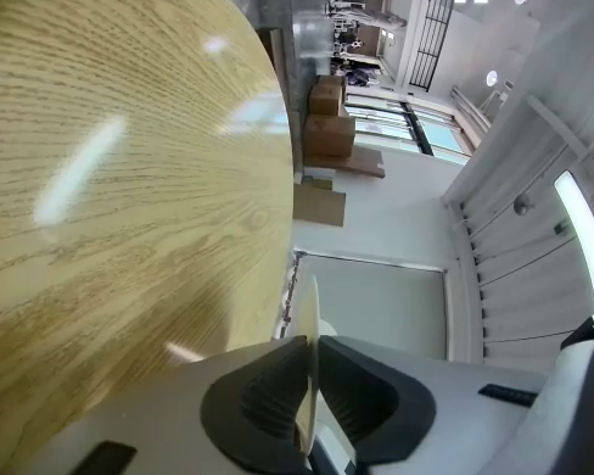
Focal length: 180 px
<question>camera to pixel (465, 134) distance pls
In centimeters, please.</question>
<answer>363.7 cm</answer>
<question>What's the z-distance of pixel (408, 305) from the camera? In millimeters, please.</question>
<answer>1754 mm</answer>
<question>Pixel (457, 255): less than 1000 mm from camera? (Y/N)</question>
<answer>N</answer>
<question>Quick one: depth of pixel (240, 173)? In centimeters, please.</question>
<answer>18.3 cm</answer>
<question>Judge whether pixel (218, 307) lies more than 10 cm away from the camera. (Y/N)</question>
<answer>Y</answer>
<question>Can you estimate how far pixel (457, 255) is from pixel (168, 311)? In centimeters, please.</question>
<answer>267.7 cm</answer>
